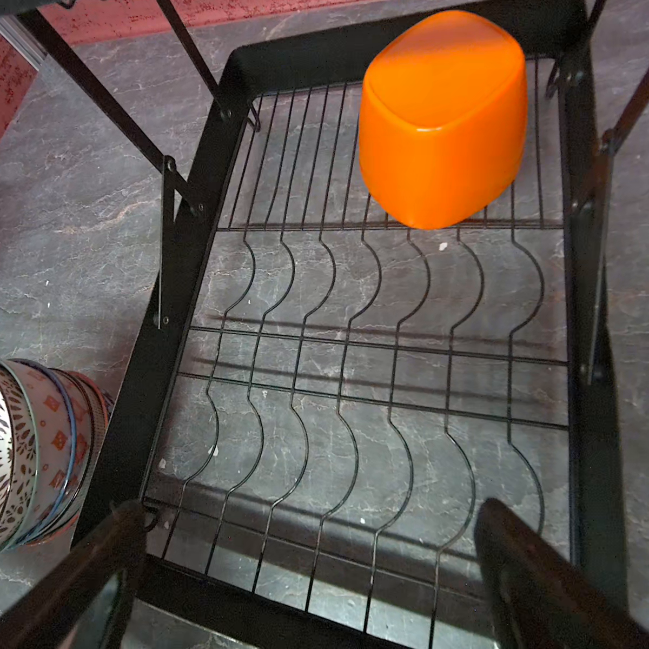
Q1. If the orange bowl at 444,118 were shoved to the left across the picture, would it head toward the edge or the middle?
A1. the middle

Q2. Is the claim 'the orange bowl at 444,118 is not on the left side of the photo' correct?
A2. yes

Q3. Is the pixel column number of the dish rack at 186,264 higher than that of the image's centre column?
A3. no

